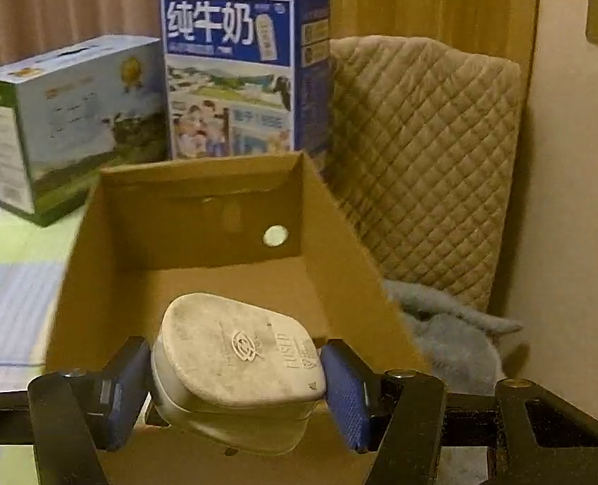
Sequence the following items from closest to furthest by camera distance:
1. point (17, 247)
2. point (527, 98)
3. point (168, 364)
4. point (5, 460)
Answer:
point (168, 364)
point (5, 460)
point (17, 247)
point (527, 98)

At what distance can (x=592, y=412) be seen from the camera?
76.4 cm

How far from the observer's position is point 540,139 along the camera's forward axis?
89.0cm

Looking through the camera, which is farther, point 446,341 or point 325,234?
point 446,341

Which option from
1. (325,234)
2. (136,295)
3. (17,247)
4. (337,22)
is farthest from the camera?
(337,22)

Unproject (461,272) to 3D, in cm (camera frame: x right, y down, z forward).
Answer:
(30.0, 5.6, 93.9)

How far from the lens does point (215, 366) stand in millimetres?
125

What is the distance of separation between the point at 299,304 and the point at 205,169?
16.6cm

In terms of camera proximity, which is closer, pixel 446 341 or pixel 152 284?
pixel 152 284

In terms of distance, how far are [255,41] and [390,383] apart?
1.987 feet

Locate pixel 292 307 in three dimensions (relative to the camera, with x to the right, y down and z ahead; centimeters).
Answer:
(-0.6, 6.6, 52.8)

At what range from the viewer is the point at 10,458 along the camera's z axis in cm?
34.6

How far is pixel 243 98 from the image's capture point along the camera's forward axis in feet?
2.245

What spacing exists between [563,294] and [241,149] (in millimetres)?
611

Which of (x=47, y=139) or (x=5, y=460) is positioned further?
(x=47, y=139)

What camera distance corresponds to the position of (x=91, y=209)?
445 mm

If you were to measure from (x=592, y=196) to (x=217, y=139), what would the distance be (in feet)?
1.976

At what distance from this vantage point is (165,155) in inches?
33.10

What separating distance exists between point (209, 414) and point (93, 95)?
64.4 centimetres

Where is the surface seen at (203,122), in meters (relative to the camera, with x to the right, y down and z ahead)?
(-0.134, -0.173, 0.735)

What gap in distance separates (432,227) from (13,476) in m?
0.744

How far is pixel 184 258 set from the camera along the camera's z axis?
57.3 cm

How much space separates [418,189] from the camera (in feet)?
2.829
